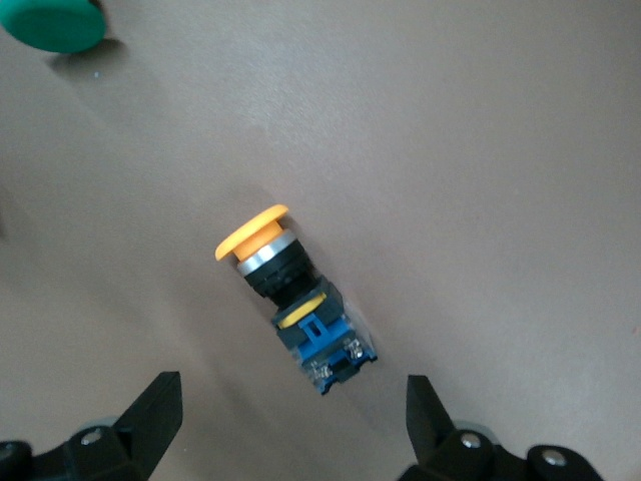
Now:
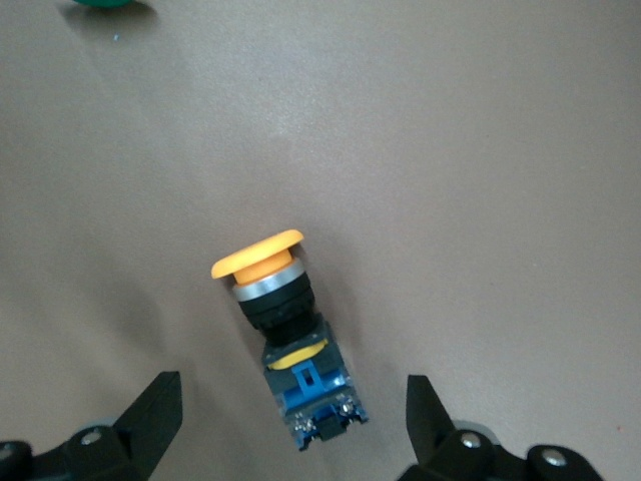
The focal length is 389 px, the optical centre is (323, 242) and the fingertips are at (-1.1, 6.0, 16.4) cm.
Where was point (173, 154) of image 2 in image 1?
[166, 164]
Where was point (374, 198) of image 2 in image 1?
[350, 162]
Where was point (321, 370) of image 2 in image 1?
[325, 321]
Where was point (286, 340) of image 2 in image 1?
[291, 300]
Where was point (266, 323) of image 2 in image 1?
[269, 289]
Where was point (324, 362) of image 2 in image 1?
[325, 313]
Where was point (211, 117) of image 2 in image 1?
[191, 124]
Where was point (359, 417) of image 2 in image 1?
[368, 357]
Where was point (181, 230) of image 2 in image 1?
[186, 227]
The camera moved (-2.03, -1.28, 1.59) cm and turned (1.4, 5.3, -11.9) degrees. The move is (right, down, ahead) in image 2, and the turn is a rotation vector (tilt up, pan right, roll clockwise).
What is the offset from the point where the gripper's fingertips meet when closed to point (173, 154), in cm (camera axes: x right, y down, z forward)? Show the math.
Same point in image 1: (166, 164)
Lens distortion: small
Corrected for the turn = (166, 164) rotated by (-1.4, -5.3, 11.9) degrees = (143, 135)
Shift in x = 143 − 173 = -30 px
Pixels from centre = 143 − 323 = -180 px
Depth = (focal length × move right − pixels from centre × move ahead) ÷ shift = (389 × (-2.03) − (-180) × 1.59) ÷ (-30) = (-789.67 − (-286.2)) ÷ (-30) = -503.47 ÷ (-30) = 16.8 cm
Right of the camera = (x − centre x) × depth ÷ focal length = (173 − 323) × 16.8 ÷ 389 = -6.5 cm
Down from the camera = (y − centre y) × depth ÷ focal length = (154 − 242) × 16.8 ÷ 389 = -3.8 cm
Offset = (right, down, depth) − fingertips = (-6.5, -3.8, 16.8) − (-1.1, 6.0, 16.4) = (-5.4, -9.8, 0.4) cm
Between the fingers? no
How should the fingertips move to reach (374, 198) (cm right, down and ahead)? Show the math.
Same point in image 1: (350, 162)
Lens distortion: small
Corrected for the turn = (350, 162) rotated by (-1.4, -5.3, 11.9) degrees = (329, 176)
Shift in x = 329 − 374 = -45 px
Pixels from centre = 329 − 323 = 6 px
Depth = (focal length × move right − pixels from centre × move ahead) ÷ shift = (389 × (-2.03) − 6 × 1.59) ÷ (-45) = (-789.67 − 9.54) ÷ (-45) = -799.21 ÷ (-45) = 17.8 cm
Right of the camera = (x − centre x) × depth ÷ focal length = (374 − 323) × 17.8 ÷ 389 = 2.3 cm
Down from the camera = (y − centre y) × depth ÷ focal length = (198 − 242) × 17.8 ÷ 389 = -2.0 cm
Offset = (right, down, depth) − fingertips = (2.3, -2.0, 17.8) − (-1.1, 6.0, 16.4) = (3.4, -8.0, 1.4) cm
Between the fingers? no
